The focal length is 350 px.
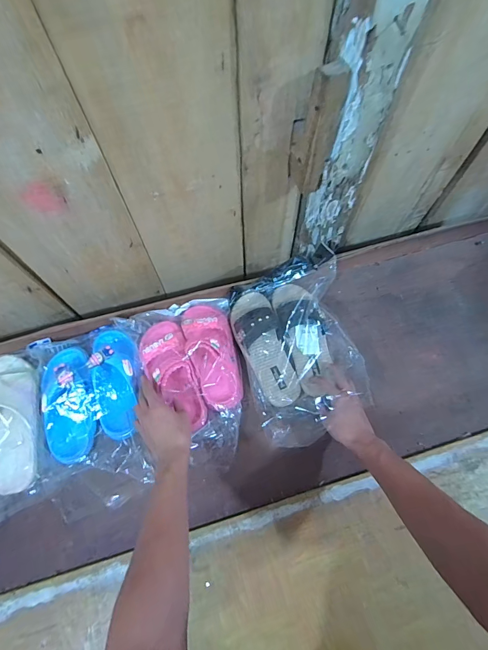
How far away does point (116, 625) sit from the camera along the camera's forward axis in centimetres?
33.0

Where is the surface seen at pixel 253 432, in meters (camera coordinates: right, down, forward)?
(0.019, 0.204, 0.661)

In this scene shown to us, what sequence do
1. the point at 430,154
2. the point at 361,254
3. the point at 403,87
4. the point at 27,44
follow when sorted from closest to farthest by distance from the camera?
the point at 27,44
the point at 403,87
the point at 430,154
the point at 361,254

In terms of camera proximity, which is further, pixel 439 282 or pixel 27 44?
pixel 439 282

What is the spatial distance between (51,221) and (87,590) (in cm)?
59.6

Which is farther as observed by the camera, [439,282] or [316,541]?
[439,282]

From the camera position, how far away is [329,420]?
0.59 metres

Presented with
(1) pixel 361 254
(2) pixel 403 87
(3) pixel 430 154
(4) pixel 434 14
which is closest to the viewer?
(4) pixel 434 14

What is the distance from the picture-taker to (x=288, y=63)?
1.406ft

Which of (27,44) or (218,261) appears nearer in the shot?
(27,44)

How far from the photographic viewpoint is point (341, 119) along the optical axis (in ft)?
1.61

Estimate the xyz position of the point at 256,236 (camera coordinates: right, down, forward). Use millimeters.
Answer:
(26, -186, 735)

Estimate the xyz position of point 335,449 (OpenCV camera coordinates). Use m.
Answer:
(0.170, 0.232, 0.650)

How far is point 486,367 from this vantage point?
0.70 meters

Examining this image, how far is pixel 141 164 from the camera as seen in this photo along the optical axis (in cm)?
51.1

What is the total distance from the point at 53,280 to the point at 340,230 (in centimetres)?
57.7

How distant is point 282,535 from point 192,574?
160 millimetres

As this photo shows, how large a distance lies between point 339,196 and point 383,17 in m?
0.28

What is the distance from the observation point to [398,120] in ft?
1.82

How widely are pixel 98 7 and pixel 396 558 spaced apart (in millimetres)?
840

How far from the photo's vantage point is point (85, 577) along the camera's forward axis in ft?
1.88

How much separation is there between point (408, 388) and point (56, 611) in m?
0.72

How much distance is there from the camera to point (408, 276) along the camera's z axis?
30.80 inches
